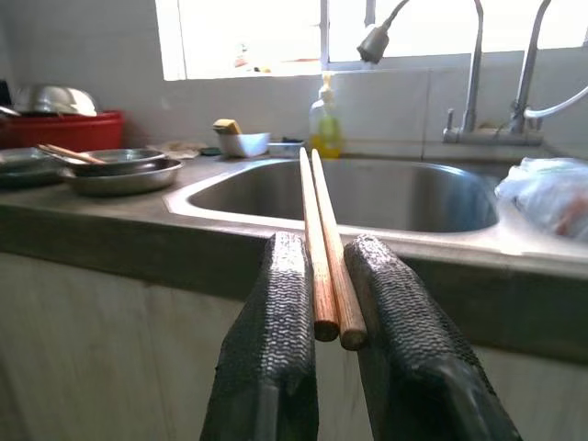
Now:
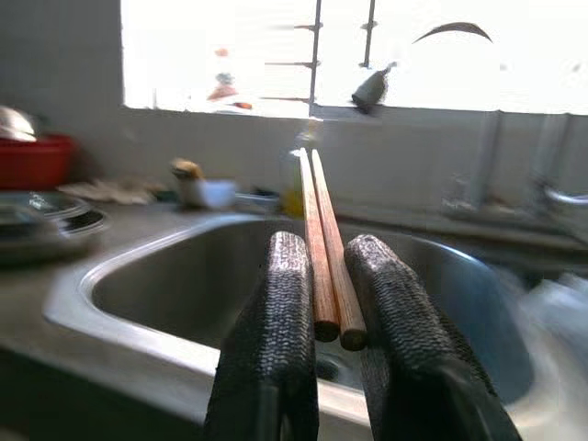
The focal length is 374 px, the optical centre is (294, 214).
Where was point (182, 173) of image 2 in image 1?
[222, 128]
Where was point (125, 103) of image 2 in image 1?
[163, 76]
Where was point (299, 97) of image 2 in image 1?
[312, 56]
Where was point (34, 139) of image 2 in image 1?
[95, 113]
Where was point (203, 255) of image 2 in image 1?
[250, 189]
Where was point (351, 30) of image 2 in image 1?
out of view
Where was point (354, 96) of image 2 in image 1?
[359, 48]
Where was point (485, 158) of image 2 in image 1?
[469, 89]
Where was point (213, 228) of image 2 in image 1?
[255, 168]
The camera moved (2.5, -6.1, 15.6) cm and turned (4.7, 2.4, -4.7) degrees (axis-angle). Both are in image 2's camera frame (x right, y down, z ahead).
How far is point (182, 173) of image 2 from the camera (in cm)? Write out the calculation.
In image 1: (222, 128)
Lens distortion: small
Without the rotation = (222, 128) rotated by (-4.7, -2.4, 4.7) degrees = (213, 153)
Disparity in x = 213 - 182 = 31 px
Pixels from centre = 213 - 294 = -81 px
Depth = (focal length * move right - pixels from centre * move ahead) / disparity = (374 * 2.5 - (-81) * 15.6) / 31 = (935 - (-1263.6)) / 31 = 2198.6 / 31 = 70.9 cm
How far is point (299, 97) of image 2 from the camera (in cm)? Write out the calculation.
In image 1: (312, 56)
Lens distortion: small
Without the rotation = (312, 56) rotated by (-4.7, -2.4, 4.7) degrees = (307, 93)
Disparity in x = 307 - 299 = 8 px, too small to triangulate
Estimated depth ≈ 82.1 cm
